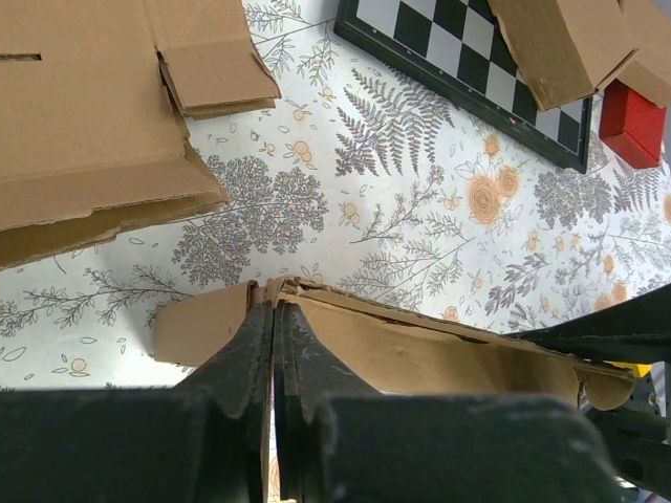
<question>Horizontally, does moving the gripper right lead toward the chessboard at pixel <433, 37>? True or false?</question>
<answer>true</answer>
<question>Someone wants to drag the paper box at pixel <566, 36> to the chessboard at pixel <433, 37>. Do they drag it right or left in the picture?</question>
<answer>left</answer>
<question>Would advancing the gripper 7 inches along its pointing direction carry the fingertips beyond the point level with the paper box at pixel <566, 36>? True or false?</question>
<answer>false</answer>
